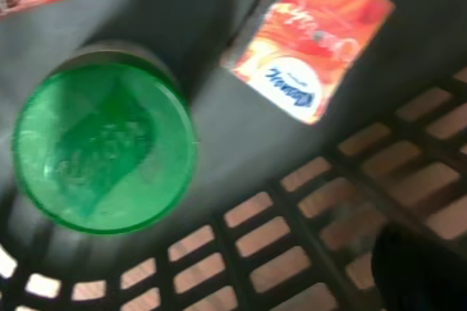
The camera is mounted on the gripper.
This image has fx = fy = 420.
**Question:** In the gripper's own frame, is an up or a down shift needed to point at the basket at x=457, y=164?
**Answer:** down

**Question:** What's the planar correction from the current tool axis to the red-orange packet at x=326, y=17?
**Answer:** 7.3 centimetres to the right and 1.9 centimetres up

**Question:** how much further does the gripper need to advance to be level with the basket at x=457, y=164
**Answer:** 7.6 centimetres

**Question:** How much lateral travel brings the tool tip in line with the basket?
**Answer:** 12.2 centimetres to the right

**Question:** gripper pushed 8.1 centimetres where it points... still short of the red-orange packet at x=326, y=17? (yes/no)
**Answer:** yes

